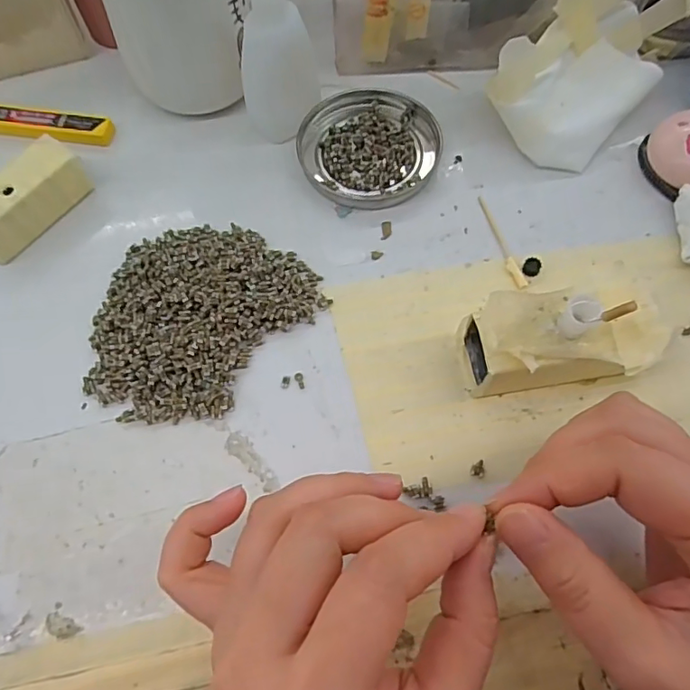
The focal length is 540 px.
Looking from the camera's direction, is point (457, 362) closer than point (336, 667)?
No

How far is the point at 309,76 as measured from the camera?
0.295 metres

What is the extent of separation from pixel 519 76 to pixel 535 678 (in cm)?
27.9

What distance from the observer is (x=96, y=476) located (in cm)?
24.0

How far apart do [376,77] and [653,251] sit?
191 millimetres

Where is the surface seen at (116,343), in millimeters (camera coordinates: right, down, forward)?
(-109, -1, 258)

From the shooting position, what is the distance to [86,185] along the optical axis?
0.298m

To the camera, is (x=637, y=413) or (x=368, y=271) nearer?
(x=637, y=413)

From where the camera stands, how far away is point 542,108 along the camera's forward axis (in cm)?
28.8

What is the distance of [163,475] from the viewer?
24.0cm

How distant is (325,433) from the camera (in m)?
0.247

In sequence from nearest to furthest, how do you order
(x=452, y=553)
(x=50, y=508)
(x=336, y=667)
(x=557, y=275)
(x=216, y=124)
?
(x=336, y=667) → (x=452, y=553) → (x=50, y=508) → (x=557, y=275) → (x=216, y=124)

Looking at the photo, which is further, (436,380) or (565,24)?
(565,24)

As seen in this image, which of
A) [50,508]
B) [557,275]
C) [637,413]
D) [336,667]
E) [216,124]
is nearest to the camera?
[336,667]

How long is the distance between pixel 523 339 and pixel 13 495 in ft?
0.762

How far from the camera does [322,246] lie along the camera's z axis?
28.6 centimetres

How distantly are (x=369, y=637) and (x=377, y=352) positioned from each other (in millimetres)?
146

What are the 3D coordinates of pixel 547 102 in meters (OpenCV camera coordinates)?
(0.108, -0.129, 0.288)

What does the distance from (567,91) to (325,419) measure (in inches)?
8.62

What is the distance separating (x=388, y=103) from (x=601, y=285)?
16.9 cm

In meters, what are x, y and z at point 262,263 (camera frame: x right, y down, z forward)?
(-0.042, -0.042, 0.276)

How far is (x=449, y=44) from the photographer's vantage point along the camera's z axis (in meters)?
0.323

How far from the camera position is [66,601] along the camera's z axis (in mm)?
222
